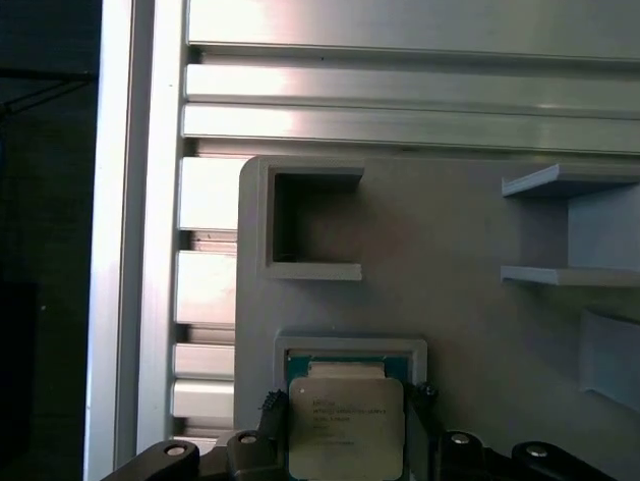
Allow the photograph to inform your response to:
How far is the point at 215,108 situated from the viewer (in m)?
0.174

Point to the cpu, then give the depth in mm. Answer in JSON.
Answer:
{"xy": [344, 422], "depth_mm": 147}

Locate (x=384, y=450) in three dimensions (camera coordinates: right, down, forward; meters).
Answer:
(0.024, 0.077, 0.147)

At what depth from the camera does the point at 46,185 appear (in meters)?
1.014

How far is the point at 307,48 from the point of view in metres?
0.173

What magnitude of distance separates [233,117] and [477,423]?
0.537 ft

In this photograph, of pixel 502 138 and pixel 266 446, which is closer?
pixel 266 446

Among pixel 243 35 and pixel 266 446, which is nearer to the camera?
pixel 266 446

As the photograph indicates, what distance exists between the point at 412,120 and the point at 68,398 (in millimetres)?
1153

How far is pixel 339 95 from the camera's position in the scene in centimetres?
17.3

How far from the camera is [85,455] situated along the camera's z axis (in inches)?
6.74

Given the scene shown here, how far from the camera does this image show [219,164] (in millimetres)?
173

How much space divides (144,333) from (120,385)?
0.025 meters

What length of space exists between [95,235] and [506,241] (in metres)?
0.173

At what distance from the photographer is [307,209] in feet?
0.544

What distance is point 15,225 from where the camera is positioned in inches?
39.83

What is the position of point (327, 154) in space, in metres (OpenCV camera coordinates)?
(0.003, -0.037, 0.173)

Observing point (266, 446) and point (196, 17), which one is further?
point (196, 17)

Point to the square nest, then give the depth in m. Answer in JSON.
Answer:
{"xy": [418, 351], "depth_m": 0.151}
